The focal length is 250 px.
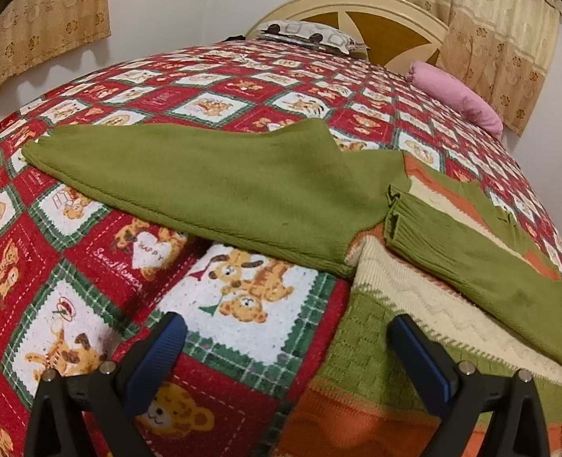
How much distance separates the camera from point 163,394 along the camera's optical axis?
0.258 ft

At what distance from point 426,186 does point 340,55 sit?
123.0cm

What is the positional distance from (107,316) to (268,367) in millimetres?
87

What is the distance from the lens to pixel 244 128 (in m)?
0.25

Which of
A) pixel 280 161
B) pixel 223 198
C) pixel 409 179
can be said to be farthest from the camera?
pixel 409 179

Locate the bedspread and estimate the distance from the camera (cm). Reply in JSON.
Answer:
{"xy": [93, 253], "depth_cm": 11.9}

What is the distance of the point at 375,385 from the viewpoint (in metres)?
0.08

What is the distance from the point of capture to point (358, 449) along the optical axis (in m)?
0.07

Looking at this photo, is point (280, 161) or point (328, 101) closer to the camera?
point (280, 161)

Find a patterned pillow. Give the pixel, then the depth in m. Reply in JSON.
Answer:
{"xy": [309, 38], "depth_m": 1.031}

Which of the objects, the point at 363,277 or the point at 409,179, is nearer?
the point at 363,277

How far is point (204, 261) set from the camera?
0.13 meters

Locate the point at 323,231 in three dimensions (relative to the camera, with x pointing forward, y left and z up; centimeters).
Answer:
(14.6, -2.5, -0.1)

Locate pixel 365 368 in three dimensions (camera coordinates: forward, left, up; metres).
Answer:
(0.088, -0.036, -0.059)

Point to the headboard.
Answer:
(357,16)

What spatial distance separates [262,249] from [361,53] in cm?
163.3

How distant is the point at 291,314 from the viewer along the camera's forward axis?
0.12 meters

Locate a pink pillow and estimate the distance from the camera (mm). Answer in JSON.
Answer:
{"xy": [457, 96], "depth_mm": 791}

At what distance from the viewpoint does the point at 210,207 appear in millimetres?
151

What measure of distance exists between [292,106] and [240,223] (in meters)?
0.25

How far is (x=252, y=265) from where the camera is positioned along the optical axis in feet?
0.44
